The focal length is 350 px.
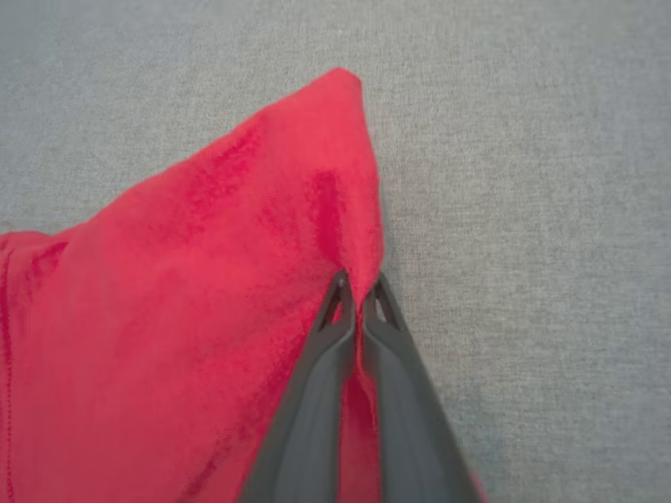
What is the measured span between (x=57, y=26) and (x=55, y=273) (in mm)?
235

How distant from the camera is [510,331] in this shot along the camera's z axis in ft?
0.469

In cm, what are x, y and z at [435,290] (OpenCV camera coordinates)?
(4.4, 1.8, 15.2)

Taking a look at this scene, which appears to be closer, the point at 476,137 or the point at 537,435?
the point at 537,435

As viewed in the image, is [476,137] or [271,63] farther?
[271,63]

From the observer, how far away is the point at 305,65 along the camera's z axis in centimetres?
20.3

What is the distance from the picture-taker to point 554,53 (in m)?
0.179

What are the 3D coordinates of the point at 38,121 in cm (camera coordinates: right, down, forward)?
(-20.3, -8.9, 23.3)

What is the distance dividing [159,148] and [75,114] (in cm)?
7.9

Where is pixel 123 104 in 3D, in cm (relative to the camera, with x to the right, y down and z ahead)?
(-13.6, -9.5, 22.1)

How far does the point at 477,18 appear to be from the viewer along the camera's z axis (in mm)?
195

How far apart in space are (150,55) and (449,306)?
0.822ft

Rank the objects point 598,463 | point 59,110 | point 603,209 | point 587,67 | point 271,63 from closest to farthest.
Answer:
point 598,463 → point 603,209 → point 587,67 → point 271,63 → point 59,110

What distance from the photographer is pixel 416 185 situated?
0.167 m

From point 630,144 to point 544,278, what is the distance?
0.080m

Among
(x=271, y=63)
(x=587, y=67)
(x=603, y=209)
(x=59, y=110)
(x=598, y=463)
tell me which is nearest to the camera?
(x=598, y=463)

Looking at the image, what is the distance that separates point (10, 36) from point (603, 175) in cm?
45.1

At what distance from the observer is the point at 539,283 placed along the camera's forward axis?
14.6 centimetres

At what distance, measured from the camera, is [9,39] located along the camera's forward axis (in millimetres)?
285

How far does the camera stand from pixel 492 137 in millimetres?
168

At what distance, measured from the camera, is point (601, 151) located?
157 mm

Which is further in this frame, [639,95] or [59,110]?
[59,110]

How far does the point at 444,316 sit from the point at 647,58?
0.575 feet
